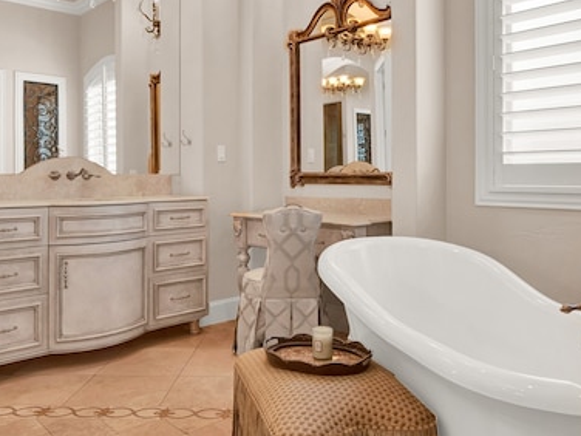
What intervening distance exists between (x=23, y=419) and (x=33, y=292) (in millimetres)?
706

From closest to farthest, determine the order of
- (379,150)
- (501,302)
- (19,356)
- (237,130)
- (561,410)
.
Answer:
(561,410)
(501,302)
(19,356)
(379,150)
(237,130)

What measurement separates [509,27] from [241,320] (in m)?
2.16

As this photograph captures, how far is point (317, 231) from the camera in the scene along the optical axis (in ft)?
9.29

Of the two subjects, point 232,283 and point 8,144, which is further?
point 232,283

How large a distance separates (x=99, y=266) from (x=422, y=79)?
213 cm

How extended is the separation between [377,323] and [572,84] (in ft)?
5.39

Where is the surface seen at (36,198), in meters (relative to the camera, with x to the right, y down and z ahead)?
(-1.60, -0.12, 3.28)

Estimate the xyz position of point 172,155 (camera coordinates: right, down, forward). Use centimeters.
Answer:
(-91, -49, 401)

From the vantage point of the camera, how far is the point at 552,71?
248cm

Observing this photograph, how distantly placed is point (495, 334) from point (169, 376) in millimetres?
1731

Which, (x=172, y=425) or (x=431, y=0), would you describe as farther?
(x=431, y=0)

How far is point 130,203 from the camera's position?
10.4ft

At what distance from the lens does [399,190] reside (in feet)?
9.66

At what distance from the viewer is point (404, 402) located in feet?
4.94

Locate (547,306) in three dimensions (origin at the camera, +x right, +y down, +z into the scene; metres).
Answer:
(0.96, 0.33, 1.96)

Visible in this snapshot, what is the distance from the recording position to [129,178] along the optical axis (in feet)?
12.2

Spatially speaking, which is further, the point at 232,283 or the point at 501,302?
the point at 232,283

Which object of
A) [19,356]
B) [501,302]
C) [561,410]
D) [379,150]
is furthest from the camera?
[379,150]

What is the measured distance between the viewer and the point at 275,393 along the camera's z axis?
5.03 feet

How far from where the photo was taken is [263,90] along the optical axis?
4023mm

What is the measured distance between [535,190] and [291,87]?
80.1 inches

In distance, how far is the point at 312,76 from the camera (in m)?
3.84
